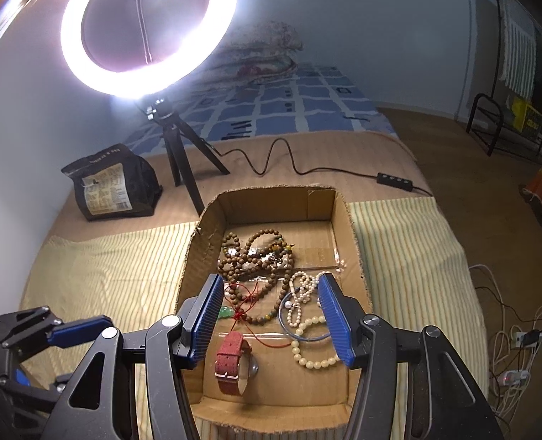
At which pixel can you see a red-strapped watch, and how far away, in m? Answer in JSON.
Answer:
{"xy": [231, 359], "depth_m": 0.151}

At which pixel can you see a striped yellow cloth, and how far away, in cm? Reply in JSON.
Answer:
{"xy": [98, 270], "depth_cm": 30.0}

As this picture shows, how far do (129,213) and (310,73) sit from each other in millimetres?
1123

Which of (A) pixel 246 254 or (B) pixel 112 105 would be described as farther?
(B) pixel 112 105

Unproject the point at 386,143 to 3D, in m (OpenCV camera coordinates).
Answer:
(0.269, -0.179, 0.437)

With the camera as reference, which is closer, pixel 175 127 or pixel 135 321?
pixel 135 321

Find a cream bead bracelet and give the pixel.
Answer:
(311, 359)

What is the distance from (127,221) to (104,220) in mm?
89

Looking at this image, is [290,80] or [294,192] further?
[290,80]

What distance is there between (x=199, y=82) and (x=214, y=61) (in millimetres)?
134

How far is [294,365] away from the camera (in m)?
0.19

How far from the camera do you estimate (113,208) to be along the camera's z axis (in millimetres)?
368

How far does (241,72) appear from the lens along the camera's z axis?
85.8 cm

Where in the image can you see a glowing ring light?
(147, 42)

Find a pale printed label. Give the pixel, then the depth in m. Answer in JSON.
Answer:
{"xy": [112, 188], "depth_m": 0.352}

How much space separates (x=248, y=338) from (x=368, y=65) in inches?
64.67

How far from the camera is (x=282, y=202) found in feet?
0.95

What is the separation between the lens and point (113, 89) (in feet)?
0.69

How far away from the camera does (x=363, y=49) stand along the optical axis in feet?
3.38

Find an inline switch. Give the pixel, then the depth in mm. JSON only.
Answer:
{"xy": [395, 179], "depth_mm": 336}

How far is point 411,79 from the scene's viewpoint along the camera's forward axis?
43.67 inches

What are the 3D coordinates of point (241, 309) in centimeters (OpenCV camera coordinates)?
(-3.3, 10.1, 23.2)

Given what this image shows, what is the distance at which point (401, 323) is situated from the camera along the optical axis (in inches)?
7.77
